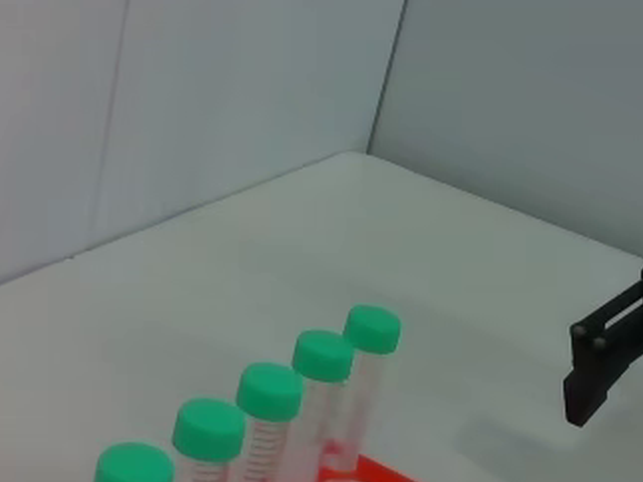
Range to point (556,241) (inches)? ~36 in.
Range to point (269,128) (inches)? ~33 in.
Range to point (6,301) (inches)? ~25 in.
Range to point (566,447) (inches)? ~25 in.
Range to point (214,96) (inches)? ~30 in.
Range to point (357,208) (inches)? ~35 in.
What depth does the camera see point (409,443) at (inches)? ~23 in.
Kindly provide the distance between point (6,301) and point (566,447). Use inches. ~12 in.
